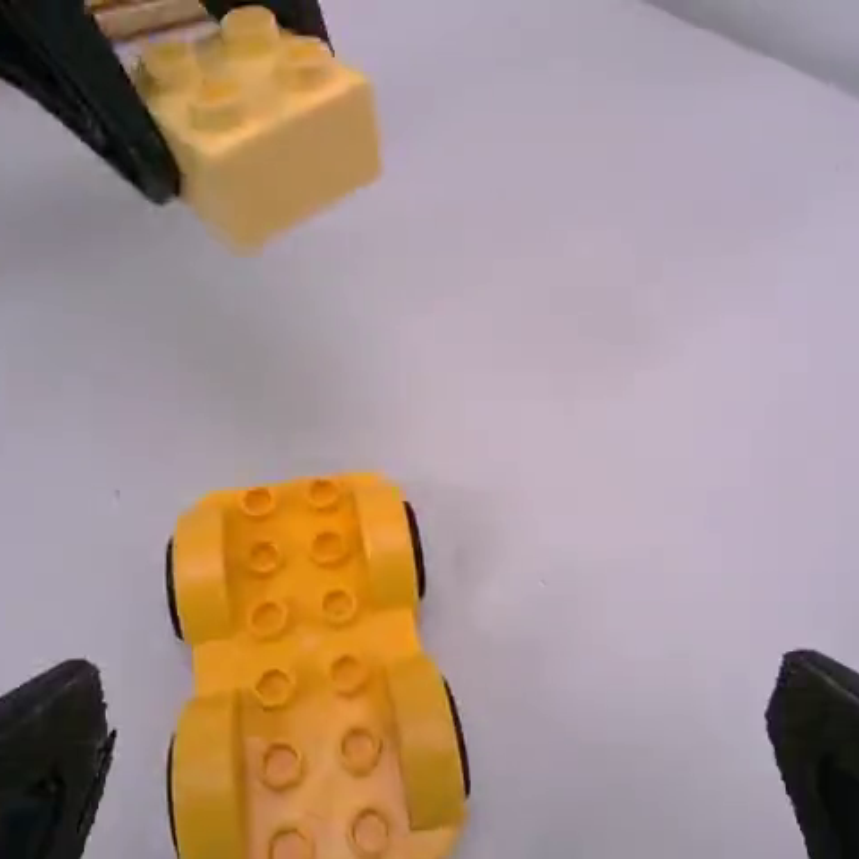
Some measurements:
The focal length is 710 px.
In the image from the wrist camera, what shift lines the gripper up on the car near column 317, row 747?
2.6 centimeters to the left, then 5.0 centimeters down
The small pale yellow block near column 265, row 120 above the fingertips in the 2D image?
Yes
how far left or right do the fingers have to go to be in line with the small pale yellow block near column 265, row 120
2.8 centimeters to the left
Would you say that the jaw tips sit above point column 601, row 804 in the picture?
Yes
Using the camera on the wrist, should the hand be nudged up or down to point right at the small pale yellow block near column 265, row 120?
Up
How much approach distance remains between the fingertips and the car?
About 3.4 centimeters
